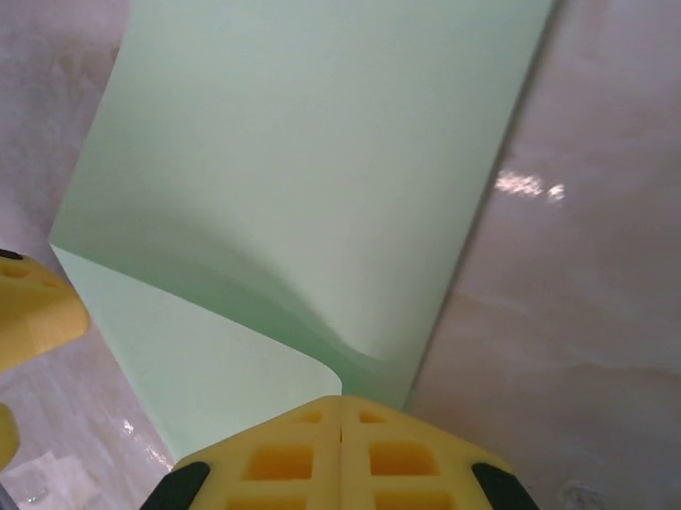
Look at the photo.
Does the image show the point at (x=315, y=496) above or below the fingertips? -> In the image, the point at (x=315, y=496) is below the fingertips.
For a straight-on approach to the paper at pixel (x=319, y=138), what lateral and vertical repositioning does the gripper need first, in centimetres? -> About 1 cm to the left and 5 cm up.
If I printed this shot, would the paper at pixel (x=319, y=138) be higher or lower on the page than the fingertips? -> In the shot, the paper at pixel (x=319, y=138) appears higher than the fingertips.
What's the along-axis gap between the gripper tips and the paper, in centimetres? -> Close to 4 cm.
